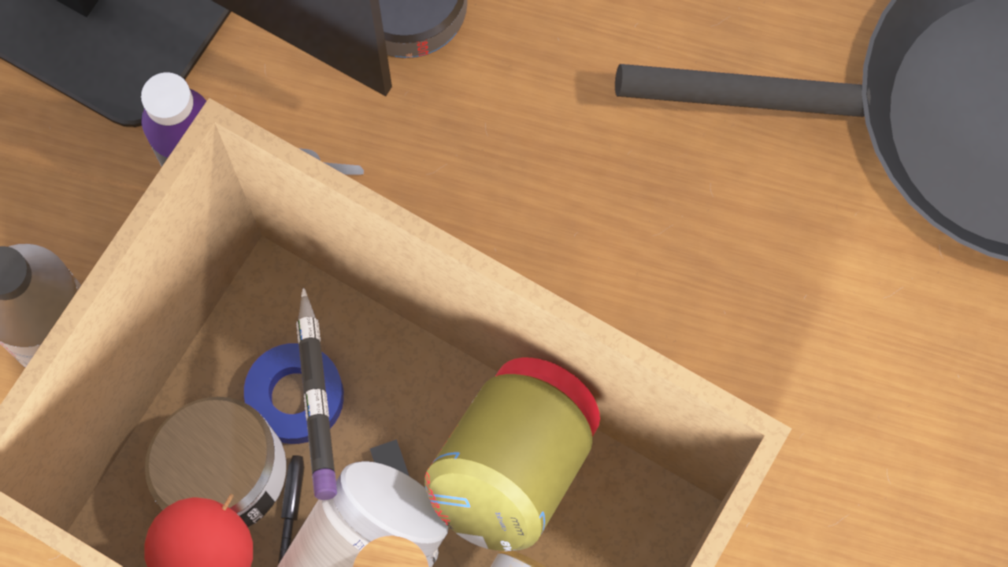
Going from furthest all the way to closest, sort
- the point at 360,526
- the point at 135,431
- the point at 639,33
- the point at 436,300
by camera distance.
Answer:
the point at 639,33 → the point at 135,431 → the point at 436,300 → the point at 360,526

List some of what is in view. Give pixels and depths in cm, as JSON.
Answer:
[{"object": "can", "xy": [217, 457], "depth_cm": 119.4}, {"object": "plug", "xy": [291, 501], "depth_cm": 123.5}]

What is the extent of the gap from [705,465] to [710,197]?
0.215 metres

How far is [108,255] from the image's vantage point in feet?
3.497

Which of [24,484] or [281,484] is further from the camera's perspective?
[281,484]

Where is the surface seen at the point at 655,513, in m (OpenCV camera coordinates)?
(0.099, 0.150, 1.243)

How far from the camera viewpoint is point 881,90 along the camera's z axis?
1306mm

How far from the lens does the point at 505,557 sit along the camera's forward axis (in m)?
1.178

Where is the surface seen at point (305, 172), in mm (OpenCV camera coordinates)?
(-113, -63, 1079)

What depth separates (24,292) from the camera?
3.734ft

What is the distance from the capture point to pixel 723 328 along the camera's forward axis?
128.1 cm

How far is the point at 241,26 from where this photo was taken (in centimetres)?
134.3

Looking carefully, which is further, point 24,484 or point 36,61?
point 36,61

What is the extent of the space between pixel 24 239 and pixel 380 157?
250mm

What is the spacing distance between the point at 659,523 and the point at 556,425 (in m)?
0.169

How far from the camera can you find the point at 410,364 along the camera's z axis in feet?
4.171

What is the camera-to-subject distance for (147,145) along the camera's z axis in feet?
4.324

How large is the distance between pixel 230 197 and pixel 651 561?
359 mm
